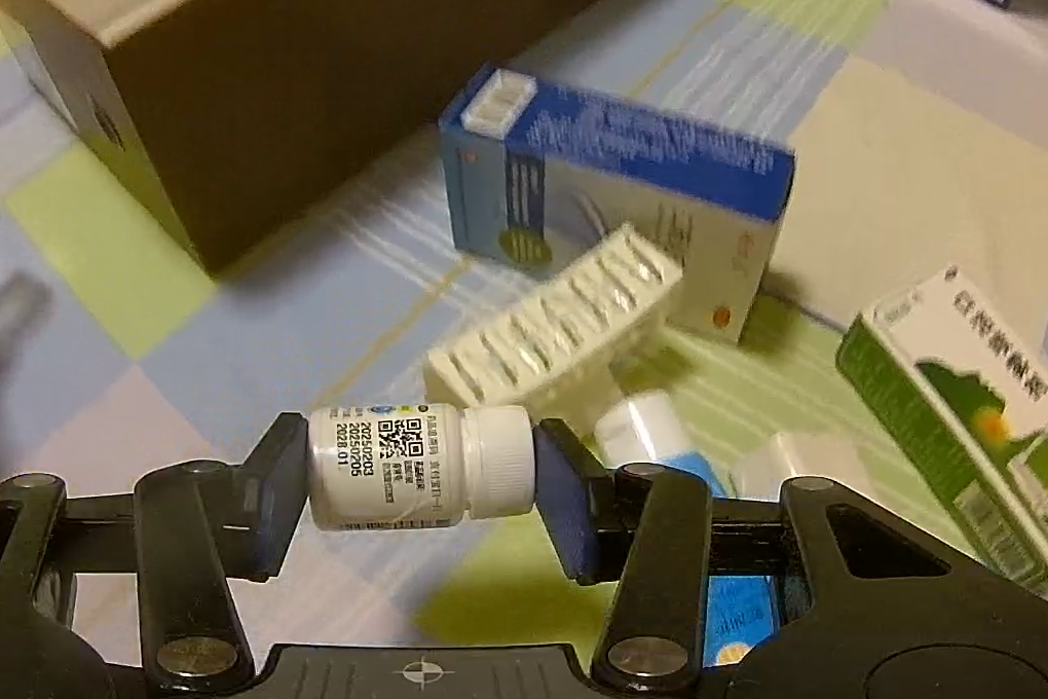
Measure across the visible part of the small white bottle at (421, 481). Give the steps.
Physical span ≈ 2.3 cm
Endpoints: (420, 404), (423, 528)
Apparent span = sqrt((423 - 420)^2 + (528 - 404)^2) = 124 px
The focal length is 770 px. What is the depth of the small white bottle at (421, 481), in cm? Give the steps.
Depth = focal length * physical span / apparent span = 770 * 2.3 / 124 = 14.3 cm
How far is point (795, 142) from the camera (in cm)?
32.7
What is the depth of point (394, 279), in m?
0.304
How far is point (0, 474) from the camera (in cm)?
25.9
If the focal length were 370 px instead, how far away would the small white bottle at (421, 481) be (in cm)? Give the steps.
Depth = focal length * physical span / apparent span = 370 * 2.3 / 124 = 6.9 cm
